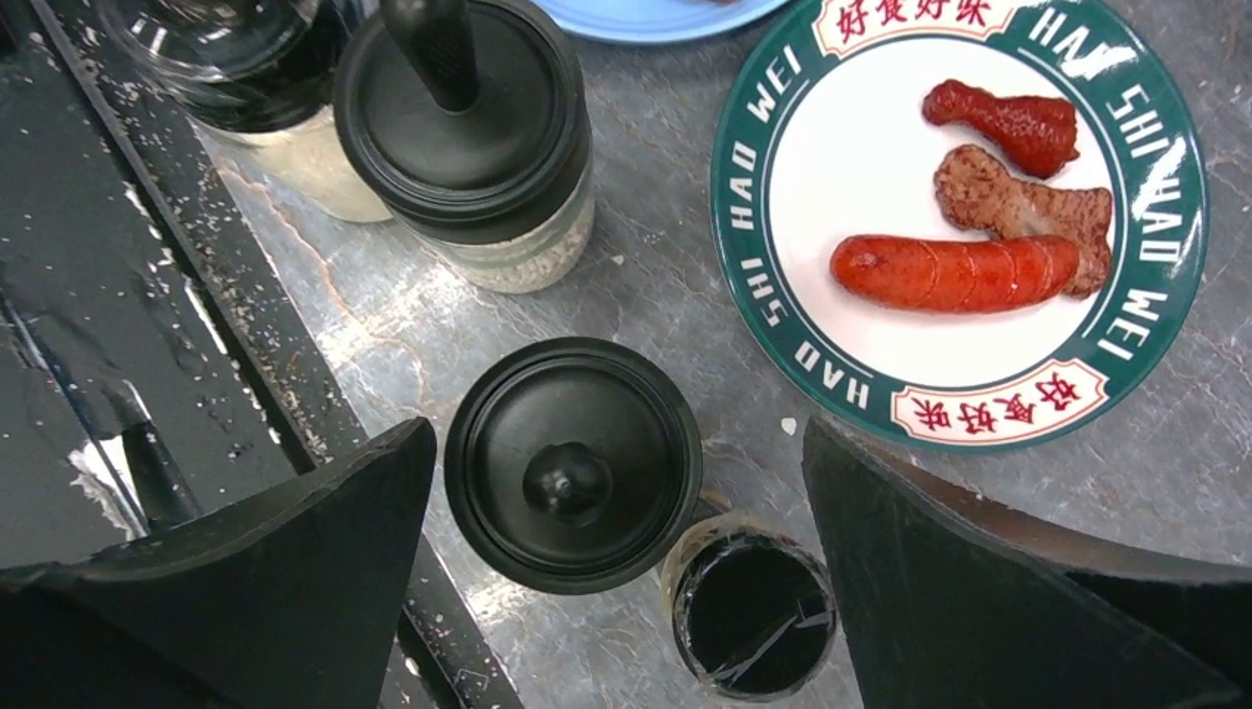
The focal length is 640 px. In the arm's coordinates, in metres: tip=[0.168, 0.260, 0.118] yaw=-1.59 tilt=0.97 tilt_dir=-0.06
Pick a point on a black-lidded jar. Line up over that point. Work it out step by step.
Black-lidded jar: pixel (569, 466)
Where the gripper would land: (617, 429)
Error right in the image: about -0.010 m
Error up in the image: about -0.006 m
Image right, in the arm's axes = (cos(yaw), sin(yaw)) = (cos(-1.59), sin(-1.59)) = (-0.019, -1.000)
Image up, in the arm's axes = (-sin(yaw), cos(yaw)) = (1.000, -0.019)
Move = error right * image right + error up * image up = -0.010 * (-0.019, -1.000) + (-0.006) * (1.000, -0.019) = (-0.006, 0.010) m
New position = tip + move = (0.168, 0.260) + (-0.006, 0.010) = (0.162, 0.270) m
Distance to move = sqrt((-0.006)^2 + 0.010^2) = 0.012 m
Lined up to begin with (within 0.02 m)? 0.012 < 0.02, so yes
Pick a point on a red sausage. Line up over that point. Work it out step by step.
Red sausage: pixel (951, 269)
Where the gripper would land: (617, 429)
Error right in the image: about 0.127 m
Error up in the image: about 0.055 m
Image right, in the arm's axes = (cos(yaw), sin(yaw)) = (cos(-1.59), sin(-1.59)) = (-0.019, -1.000)
Image up, in the arm's axes = (-sin(yaw), cos(yaw)) = (1.000, -0.019)
Move = error right * image right + error up * image up = 0.127 * (-0.019, -1.000) + 0.055 * (1.000, -0.019) = (0.053, -0.128) m
New position = tip + move = (0.168, 0.260) + (0.053, -0.128) = (0.221, 0.132) m
Distance to move = sqrt(0.053^2 + (-0.128)^2) = 0.139 m
Lined up to begin with (within 0.02 m)? 0.139 >= 0.02, so no
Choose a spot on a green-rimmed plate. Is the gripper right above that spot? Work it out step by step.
Green-rimmed plate: pixel (886, 222)
Where the gripper would land: (617, 429)
Error right in the image: about 0.115 m
Error up in the image: about 0.081 m
Image right, in the arm's axes = (cos(yaw), sin(yaw)) = (cos(-1.59), sin(-1.59)) = (-0.019, -1.000)
Image up, in the arm's axes = (-sin(yaw), cos(yaw)) = (1.000, -0.019)
Move = error right * image right + error up * image up = 0.115 * (-0.019, -1.000) + 0.081 * (1.000, -0.019) = (0.079, -0.117) m
New position = tip + move = (0.168, 0.260) + (0.079, -0.117) = (0.247, 0.143) m
Distance to move = sqrt(0.079^2 + (-0.117)^2) = 0.141 m
Lined up (within 0.02 m)? 0.141 >= 0.02, so no
